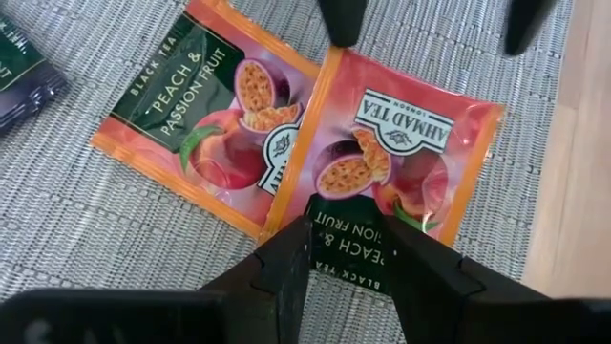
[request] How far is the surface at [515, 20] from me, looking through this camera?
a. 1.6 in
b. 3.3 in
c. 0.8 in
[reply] b
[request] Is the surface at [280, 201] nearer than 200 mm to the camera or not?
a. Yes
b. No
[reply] a
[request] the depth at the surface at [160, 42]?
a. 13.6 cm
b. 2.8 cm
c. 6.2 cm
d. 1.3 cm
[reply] a
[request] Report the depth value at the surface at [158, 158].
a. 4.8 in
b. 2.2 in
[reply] a
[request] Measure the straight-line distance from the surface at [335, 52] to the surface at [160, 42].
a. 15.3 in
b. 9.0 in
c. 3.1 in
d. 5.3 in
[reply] c
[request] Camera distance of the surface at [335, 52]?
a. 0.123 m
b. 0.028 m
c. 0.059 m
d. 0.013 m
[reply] a
